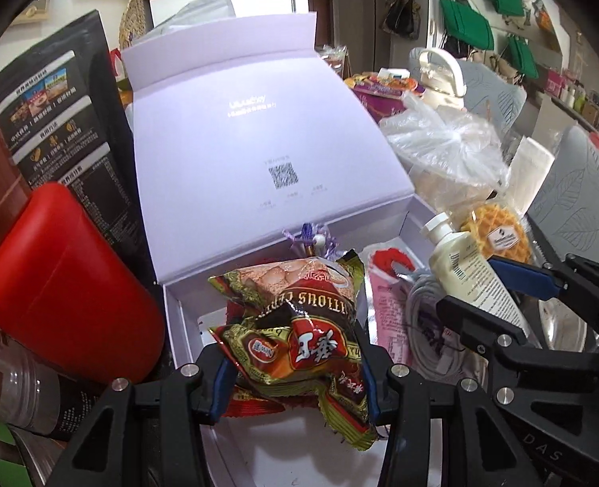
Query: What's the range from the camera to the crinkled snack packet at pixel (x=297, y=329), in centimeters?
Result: 7.3 cm or so.
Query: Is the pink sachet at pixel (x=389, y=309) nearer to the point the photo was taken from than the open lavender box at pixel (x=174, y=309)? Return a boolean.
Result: false
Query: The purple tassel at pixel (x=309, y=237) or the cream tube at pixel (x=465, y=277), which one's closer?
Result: Closer: the cream tube
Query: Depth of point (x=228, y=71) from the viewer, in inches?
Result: Approximately 8.1 in.
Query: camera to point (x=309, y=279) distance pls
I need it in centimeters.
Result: I'd estimate 9.3 cm.
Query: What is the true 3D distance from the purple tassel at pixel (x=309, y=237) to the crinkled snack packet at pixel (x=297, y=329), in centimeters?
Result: 8.4 cm or so.
